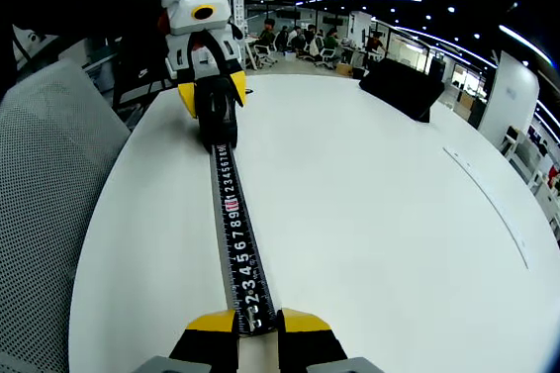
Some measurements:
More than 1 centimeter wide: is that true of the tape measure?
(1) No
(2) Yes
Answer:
2
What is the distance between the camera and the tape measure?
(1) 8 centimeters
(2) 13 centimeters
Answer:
2
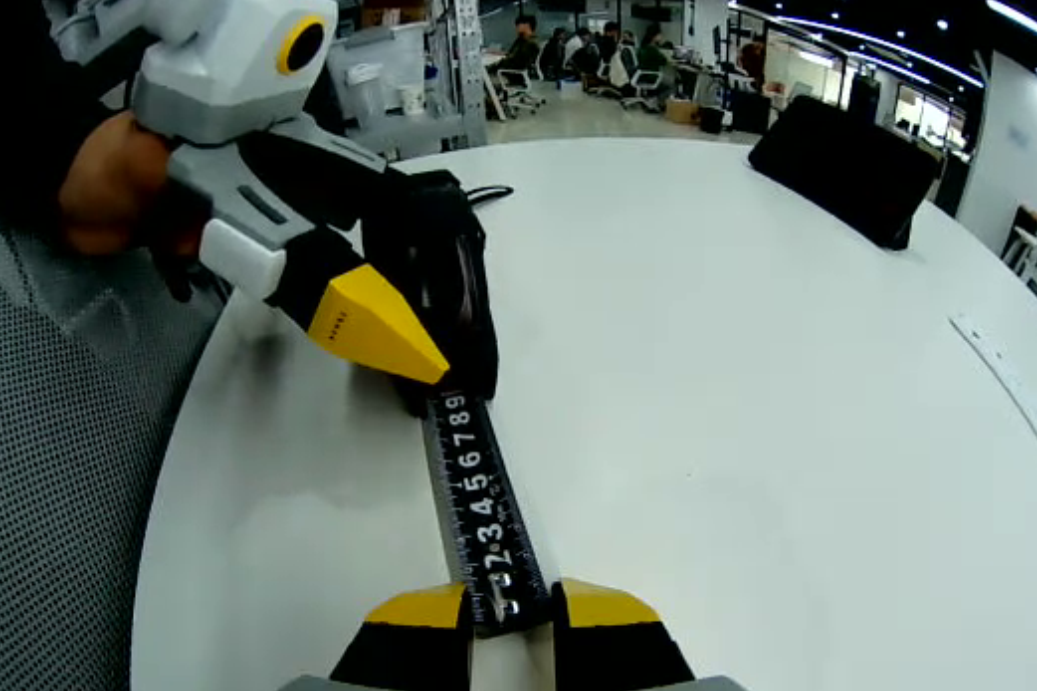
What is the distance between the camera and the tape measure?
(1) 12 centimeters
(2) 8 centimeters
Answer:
1
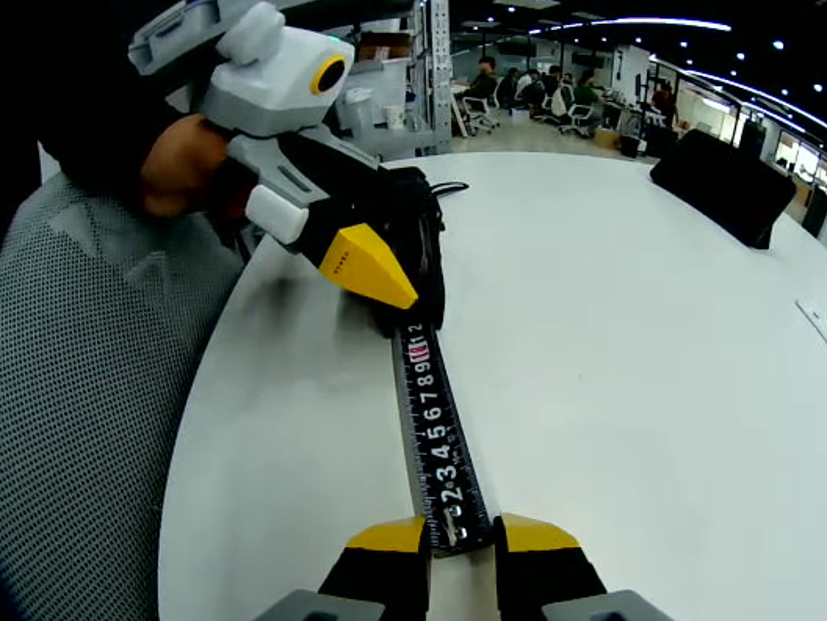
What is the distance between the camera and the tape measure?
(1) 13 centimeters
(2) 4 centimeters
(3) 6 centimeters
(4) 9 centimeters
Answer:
1
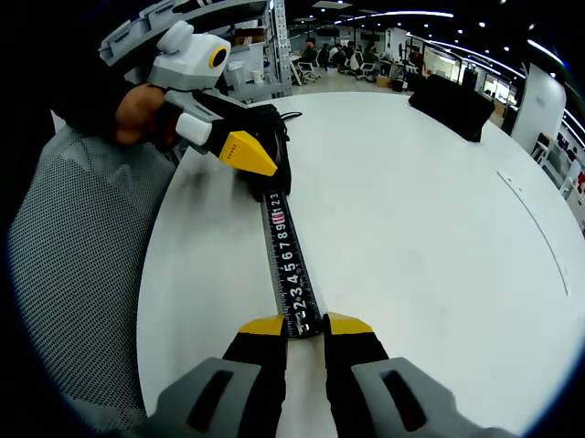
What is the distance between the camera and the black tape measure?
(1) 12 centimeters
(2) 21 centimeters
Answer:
1
